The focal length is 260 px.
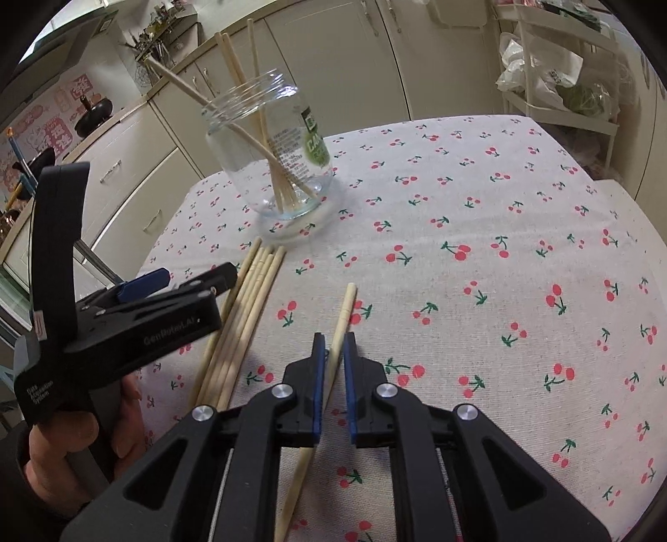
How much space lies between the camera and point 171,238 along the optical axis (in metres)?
0.278

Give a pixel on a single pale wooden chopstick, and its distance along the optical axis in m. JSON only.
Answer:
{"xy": [342, 321], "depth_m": 0.138}

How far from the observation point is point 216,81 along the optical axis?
730 millimetres

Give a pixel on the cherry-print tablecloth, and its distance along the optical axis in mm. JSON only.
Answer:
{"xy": [479, 233], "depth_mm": 141}

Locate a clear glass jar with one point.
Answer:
[271, 154]

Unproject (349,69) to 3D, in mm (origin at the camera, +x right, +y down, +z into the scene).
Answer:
(46, -707, 648)

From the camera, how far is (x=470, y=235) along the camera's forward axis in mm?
143

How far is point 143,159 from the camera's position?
86.7cm

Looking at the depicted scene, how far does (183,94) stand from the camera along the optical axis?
2.568ft

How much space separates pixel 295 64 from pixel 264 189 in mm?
842

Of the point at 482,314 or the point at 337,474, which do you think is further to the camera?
the point at 482,314

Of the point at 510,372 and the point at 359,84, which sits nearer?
the point at 510,372

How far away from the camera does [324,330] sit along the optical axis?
140mm

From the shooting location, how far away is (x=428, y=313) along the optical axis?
4.93 inches

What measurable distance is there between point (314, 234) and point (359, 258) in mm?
46

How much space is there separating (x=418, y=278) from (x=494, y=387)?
2.86 inches

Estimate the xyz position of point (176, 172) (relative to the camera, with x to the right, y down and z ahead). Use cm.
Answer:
(-82.8, -55.6, 106.6)

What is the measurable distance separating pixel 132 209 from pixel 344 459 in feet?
4.150

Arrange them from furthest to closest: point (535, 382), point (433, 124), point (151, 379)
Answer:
point (433, 124), point (151, 379), point (535, 382)

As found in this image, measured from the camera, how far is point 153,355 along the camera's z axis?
86 mm
